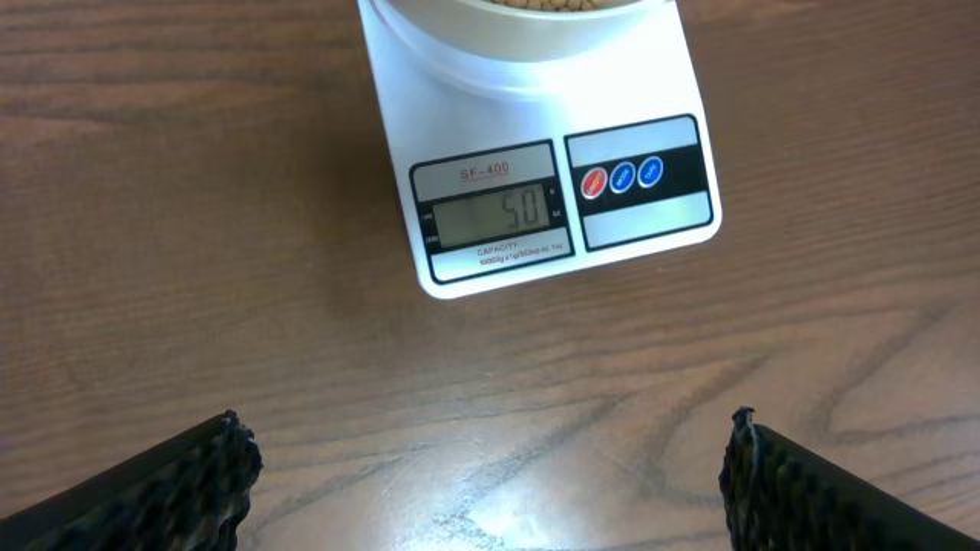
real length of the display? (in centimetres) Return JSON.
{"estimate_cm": 5.1}
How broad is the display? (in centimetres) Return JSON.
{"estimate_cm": 2.0}
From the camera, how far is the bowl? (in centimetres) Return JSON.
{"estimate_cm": 16.0}
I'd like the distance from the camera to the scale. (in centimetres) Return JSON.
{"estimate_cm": 22.9}
